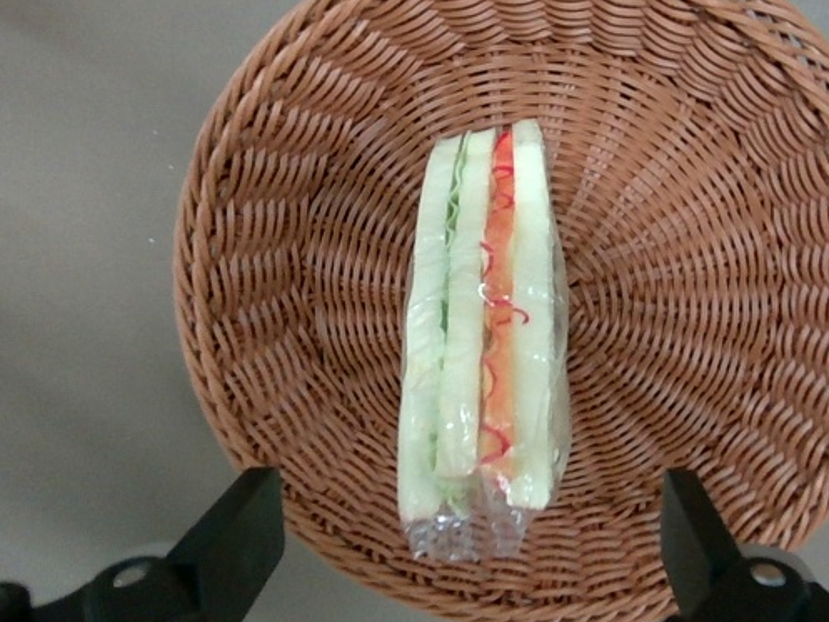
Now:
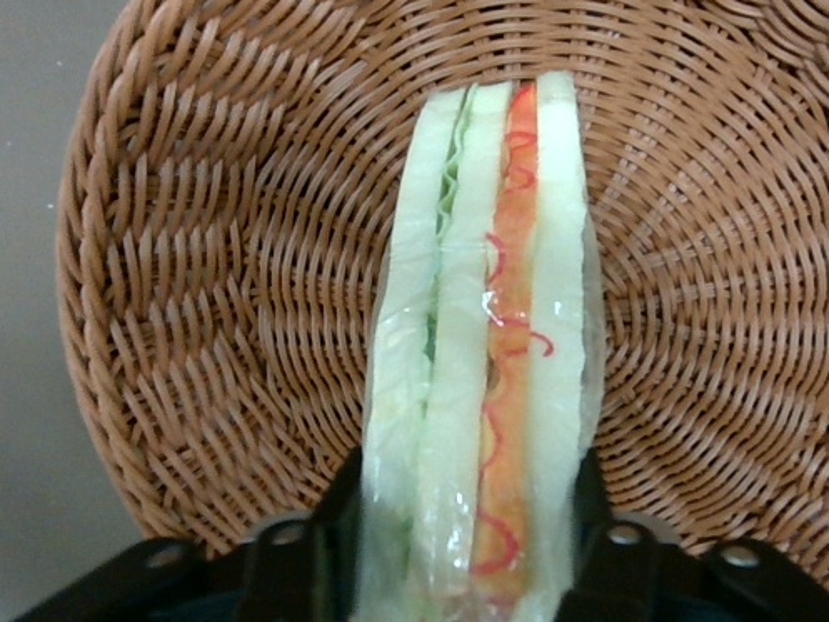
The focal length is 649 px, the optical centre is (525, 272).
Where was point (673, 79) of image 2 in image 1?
[616, 117]
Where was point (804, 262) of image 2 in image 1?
[727, 248]
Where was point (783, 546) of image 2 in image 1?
[730, 468]
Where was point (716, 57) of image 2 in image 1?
[648, 98]
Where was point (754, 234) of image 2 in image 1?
[686, 229]
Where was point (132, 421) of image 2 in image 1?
[232, 396]
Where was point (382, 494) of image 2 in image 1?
[417, 417]
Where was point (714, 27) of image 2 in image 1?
[646, 75]
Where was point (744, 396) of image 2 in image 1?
[691, 353]
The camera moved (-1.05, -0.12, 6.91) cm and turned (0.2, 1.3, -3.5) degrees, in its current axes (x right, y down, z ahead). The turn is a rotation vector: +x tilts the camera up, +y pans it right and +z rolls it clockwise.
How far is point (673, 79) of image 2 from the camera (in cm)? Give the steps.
Same point in image 1: (616, 117)
Lens distortion: small
Corrected for the turn = (616, 117) rotated by (-0.2, -1.3, 3.5) degrees = (610, 125)
Parallax in x = 610 - 673 = -63 px
Pixels from centre = 610 - 525 = 85 px
Depth = (focal length * move right - pixels from centre * move ahead) / parallax = (649 * (-1.05) - 85 * 6.91) / (-63) = (-681.45 - 587.35) / (-63) = -1268.8 / (-63) = 20.1 cm
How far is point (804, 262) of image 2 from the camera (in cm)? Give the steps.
Same point in image 1: (727, 248)
Lens distortion: small
Corrected for the turn = (727, 248) rotated by (-0.2, -1.3, 3.5) degrees = (712, 262)
Parallax in x = 712 - 804 = -92 px
Pixels from centre = 712 - 525 = 187 px
Depth = (focal length * move right - pixels from centre * move ahead) / parallax = (649 * (-1.05) - 187 * 6.91) / (-92) = (-681.45 - 1292.17) / (-92) = -1973.62 / (-92) = 21.5 cm
